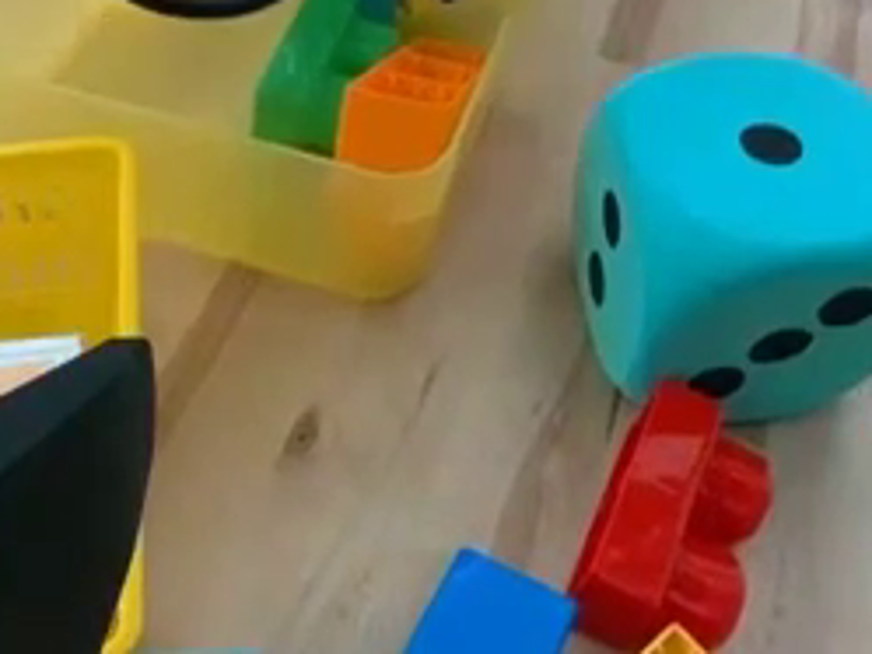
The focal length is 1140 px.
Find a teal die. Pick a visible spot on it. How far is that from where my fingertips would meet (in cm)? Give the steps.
Where the fingertips would meet: at (524, 381), depth ≈ 11.0 cm
Teal die: at (747, 194), depth ≈ 29.2 cm
Ahead = object depth − fingertip depth = 29.2 − 11.0 = 18.2 cm
Right of the fingertips ≈ 7.4 cm
Down from the fingertips ≈ -1.6 cm
Straight-line distance = √(ahead² + right² + down²) = √(18.2² + 7.4² + (-1.6)²) = 19.7 cm
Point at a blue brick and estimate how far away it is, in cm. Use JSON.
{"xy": [492, 631], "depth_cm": 26.0}
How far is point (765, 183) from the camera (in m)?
0.29
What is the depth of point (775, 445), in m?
0.33
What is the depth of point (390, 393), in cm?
34.2
